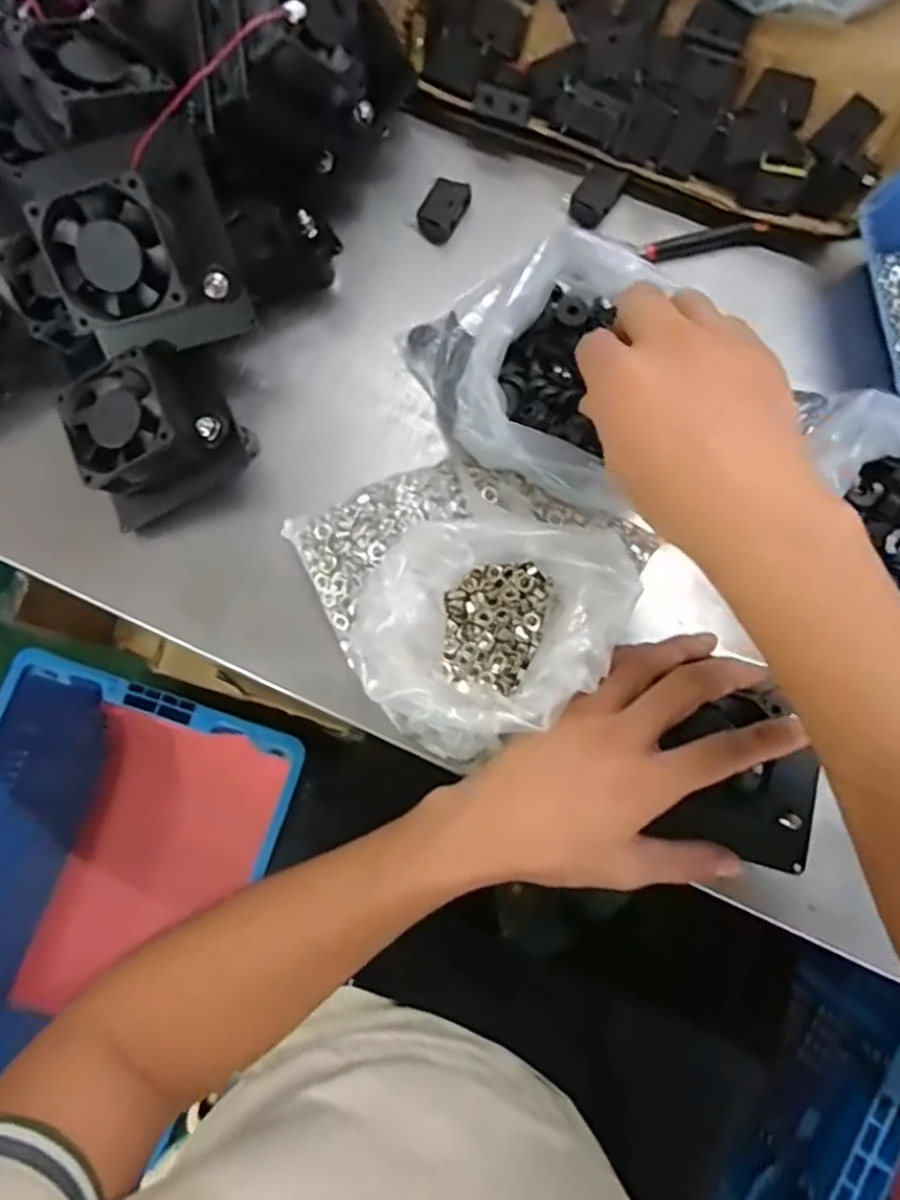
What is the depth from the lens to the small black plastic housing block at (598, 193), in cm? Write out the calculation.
Edge pixels: (617, 168), (577, 226)
Actual size parallel to the image plane ≈ 4.4 cm
Size in pixels = sqrt((617 - 577)^2 + (226 - 168)^2) = 70 px
Focal length ≈ 670 px
Depth = focal length * actual size / size in pixels = 670 * 4.4 / 70 = 42.1 cm
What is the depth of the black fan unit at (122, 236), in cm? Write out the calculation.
Edge pixels: (113, 137), (184, 349)
Actual size parallel to the image plane ≈ 11.7 cm
Size in pixels = sqrt((184 - 113)^2 + (349 - 137)^2) = 224 px
Depth = focal length * actual size / size in pixels = 670 * 11.7 / 224 = 35.0 cm
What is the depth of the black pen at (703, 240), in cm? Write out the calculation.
Edge pixels: (638, 255), (768, 228)
Actual size parallel to the image plane ≈ 8.2 cm
Size in pixels = sqrt((768 - 638)^2 + (255 - 228)^2) = 133 px
Depth = focal length * actual size / size in pixels = 670 * 8.2 / 133 = 41.3 cm
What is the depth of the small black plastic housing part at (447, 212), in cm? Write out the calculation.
Edge pixels: (464, 183), (428, 242)
Actual size parallel to the image plane ≈ 4.4 cm
Size in pixels = sqrt((464 - 428)^2 + (242 - 183)^2) = 69 px
Depth = focal length * actual size / size in pixels = 670 * 4.4 / 69 = 42.7 cm
